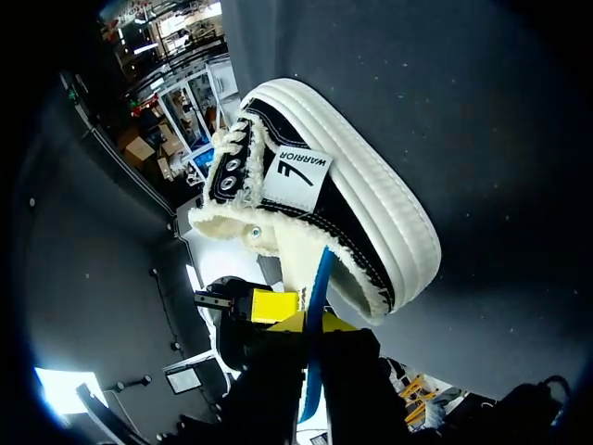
Which is closer to the camera if you compare the white label near (296, 176) and the spot at (184, 336)?
A: the white label near (296, 176)
B: the spot at (184, 336)
Answer: A: the white label near (296, 176)
Find the distance between the spot at (160, 121) and the white label near (296, 176).
A: 2683 mm
B: 5892 mm
C: 1222 mm
Answer: A: 2683 mm
Which of the spot at (333, 97) and the spot at (420, 386) is at the front, depth-wise?
A: the spot at (420, 386)
B: the spot at (333, 97)
Answer: B: the spot at (333, 97)
Depth estimate for the spot at (182, 240), please.
A: 1779 mm
B: 3339 mm
Answer: B: 3339 mm
what depth is the spot at (160, 121) at
A: 3150 mm
B: 1539 mm
C: 752 mm
D: 6449 mm
Answer: B: 1539 mm
How far does the camera sit from the spot at (358, 236)?
A: 34 mm
B: 94 mm
C: 57 mm
Answer: B: 94 mm
